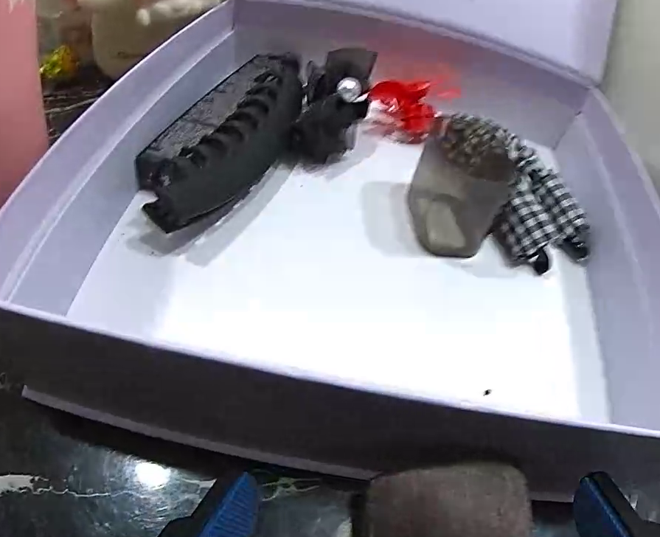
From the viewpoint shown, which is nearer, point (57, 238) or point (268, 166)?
point (57, 238)

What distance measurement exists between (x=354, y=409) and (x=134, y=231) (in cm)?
13.1

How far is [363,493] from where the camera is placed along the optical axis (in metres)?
0.12

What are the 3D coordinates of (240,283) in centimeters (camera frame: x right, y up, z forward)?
(-3.3, -0.5, 16.7)

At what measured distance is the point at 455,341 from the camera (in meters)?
0.16

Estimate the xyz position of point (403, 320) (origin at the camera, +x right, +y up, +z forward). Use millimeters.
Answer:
(27, -19, 164)

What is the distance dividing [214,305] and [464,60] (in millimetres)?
192

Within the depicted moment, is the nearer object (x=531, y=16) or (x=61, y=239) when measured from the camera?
(x=61, y=239)

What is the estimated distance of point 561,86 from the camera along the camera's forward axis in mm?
230

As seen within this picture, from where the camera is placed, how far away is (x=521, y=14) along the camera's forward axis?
21.9 centimetres

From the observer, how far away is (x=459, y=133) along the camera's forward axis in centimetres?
17.3

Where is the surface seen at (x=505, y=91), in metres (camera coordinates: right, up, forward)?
(0.099, 0.110, 0.243)

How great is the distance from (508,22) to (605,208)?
12.4 centimetres

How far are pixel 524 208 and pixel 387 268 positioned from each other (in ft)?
0.22

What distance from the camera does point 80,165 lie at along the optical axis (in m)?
0.14

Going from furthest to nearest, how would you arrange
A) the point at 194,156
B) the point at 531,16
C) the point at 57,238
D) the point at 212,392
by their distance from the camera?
the point at 531,16, the point at 194,156, the point at 57,238, the point at 212,392

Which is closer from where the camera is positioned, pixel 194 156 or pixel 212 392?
pixel 212 392

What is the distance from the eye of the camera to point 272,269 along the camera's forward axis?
0.567ft

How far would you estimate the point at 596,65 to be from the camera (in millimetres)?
221

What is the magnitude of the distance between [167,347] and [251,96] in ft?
0.49

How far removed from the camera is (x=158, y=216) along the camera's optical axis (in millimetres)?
160

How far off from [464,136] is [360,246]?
0.204ft

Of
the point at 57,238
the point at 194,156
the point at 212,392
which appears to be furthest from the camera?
the point at 194,156
